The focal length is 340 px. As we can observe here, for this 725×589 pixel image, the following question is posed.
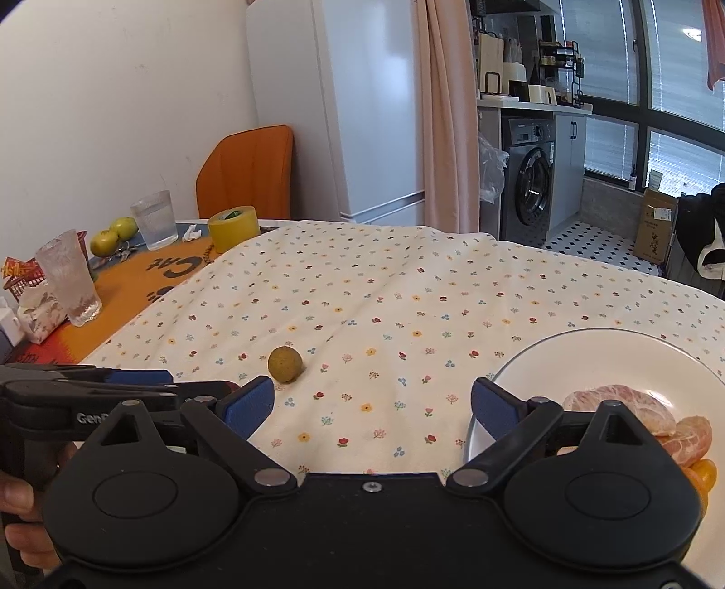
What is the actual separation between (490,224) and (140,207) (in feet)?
4.619

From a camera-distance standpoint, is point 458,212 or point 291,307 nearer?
point 291,307

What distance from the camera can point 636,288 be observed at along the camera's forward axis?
301mm

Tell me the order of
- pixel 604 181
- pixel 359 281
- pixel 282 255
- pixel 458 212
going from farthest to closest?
pixel 604 181 > pixel 458 212 > pixel 282 255 > pixel 359 281

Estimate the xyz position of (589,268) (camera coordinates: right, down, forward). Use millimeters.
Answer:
(258, -38, 344)

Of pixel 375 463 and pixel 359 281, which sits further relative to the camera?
pixel 359 281

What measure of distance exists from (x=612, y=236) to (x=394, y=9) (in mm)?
2166

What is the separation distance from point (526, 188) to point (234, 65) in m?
1.477

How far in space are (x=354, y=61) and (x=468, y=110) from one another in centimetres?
46.0

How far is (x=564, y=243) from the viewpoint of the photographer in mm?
1965

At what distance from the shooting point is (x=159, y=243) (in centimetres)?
55.3

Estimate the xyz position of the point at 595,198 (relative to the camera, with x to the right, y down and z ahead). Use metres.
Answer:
(1.690, -0.774, 2.095)

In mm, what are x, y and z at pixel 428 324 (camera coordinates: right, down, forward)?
(48, 21, 292)

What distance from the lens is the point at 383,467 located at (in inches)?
7.15

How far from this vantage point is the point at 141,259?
0.520 metres

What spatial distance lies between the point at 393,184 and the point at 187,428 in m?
1.063

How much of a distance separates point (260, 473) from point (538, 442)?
61mm

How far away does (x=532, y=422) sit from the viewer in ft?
0.244

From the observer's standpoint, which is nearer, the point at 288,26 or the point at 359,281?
the point at 359,281

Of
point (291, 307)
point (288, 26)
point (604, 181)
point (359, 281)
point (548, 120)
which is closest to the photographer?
point (291, 307)

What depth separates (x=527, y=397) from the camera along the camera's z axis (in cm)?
18.3

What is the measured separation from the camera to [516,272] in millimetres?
349

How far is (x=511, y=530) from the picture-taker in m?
0.041
